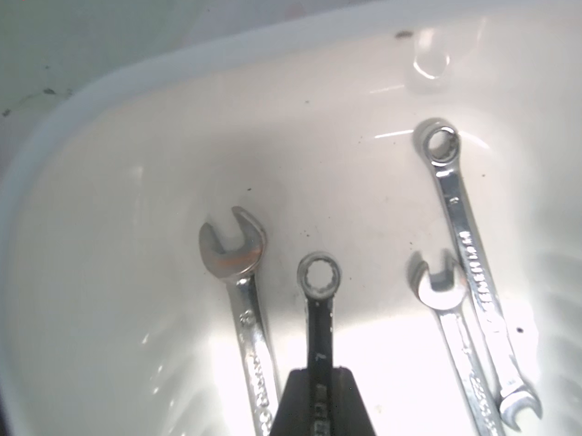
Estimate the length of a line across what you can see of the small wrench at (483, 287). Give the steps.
Physical size: about 11.7 cm
Edge pixels: (433, 120), (520, 410)
Apparent size = sqrt((520 - 433)^2 + (410 - 120)^2) = 303 px
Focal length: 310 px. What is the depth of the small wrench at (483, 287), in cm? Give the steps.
Distance from the camera = focal length * physical size / apparent size = 310 * 11.7 / 303 = 12.0 cm
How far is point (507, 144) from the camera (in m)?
0.12
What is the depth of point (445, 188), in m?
0.12
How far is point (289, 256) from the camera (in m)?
0.12
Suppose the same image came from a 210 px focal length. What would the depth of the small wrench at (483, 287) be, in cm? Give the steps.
Distance from the camera = focal length * physical size / apparent size = 210 * 11.7 / 303 = 8.1 cm
